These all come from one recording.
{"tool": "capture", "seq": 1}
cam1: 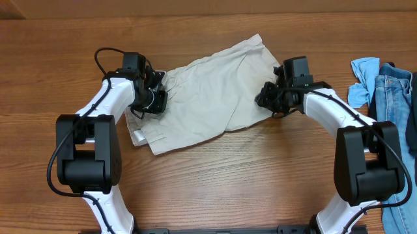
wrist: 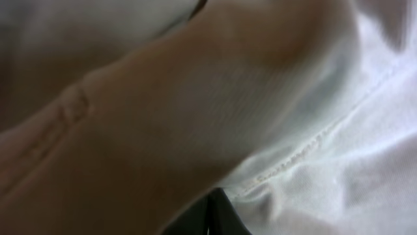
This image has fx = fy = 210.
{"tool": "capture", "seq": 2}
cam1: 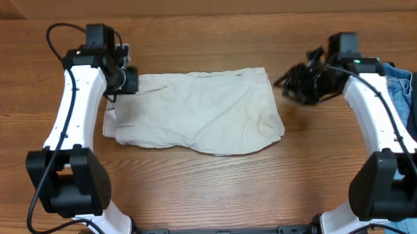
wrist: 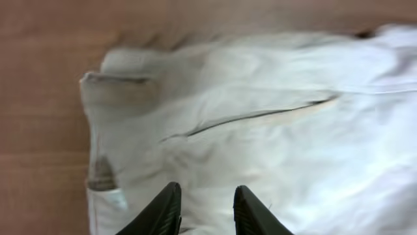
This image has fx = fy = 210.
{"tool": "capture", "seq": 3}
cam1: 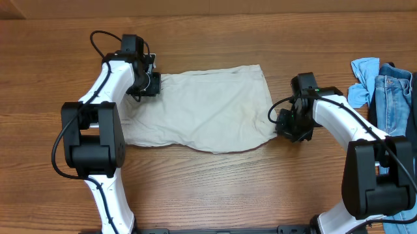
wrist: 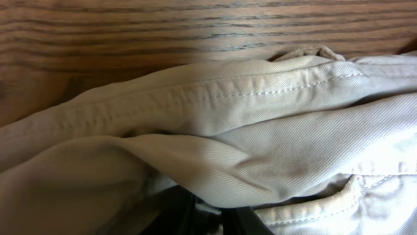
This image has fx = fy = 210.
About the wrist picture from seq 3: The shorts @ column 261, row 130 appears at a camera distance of 85 millimetres.
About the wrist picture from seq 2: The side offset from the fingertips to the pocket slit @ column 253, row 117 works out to 48 millimetres to the right.
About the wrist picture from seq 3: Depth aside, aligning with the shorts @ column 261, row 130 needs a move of 22 millimetres to the right and 30 millimetres up.
